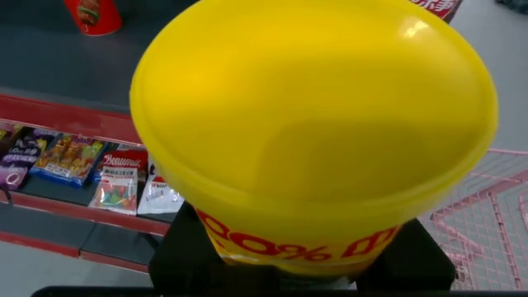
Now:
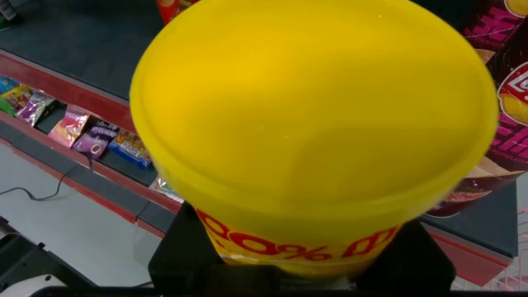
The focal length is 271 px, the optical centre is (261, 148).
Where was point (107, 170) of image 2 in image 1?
[33, 199]
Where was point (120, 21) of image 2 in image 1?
[16, 20]
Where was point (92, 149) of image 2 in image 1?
[8, 180]
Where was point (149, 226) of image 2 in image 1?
[99, 256]
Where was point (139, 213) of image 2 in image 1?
[82, 244]
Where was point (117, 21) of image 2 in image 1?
[13, 21]
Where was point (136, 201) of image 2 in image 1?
[76, 232]
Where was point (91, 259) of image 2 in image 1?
out of view
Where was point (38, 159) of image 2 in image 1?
out of view
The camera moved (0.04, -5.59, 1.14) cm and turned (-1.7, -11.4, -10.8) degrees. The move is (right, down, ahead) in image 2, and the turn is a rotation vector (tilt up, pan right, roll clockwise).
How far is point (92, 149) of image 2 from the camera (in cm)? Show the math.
Match in image 1: (8, 180)
Lens distortion: small
Without the rotation = (8, 180) rotated by (1.7, 11.4, 10.8) degrees = (93, 131)
Parallax in y = 131 - 149 = -18 px
Pixels from centre = 131 - 148 = -17 px
Depth = (focal length * move down - pixels from centre * move ahead) / parallax = (271 * (-5.59) - (-17) * 1.14) / (-18) = (-1514.89 - (-19.38)) / (-18) = -1495.51 / (-18) = 83.1 cm
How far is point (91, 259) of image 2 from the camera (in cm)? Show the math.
Match in image 1: out of view, so can't triangulate
Depth by eye ≈ 113.1 cm
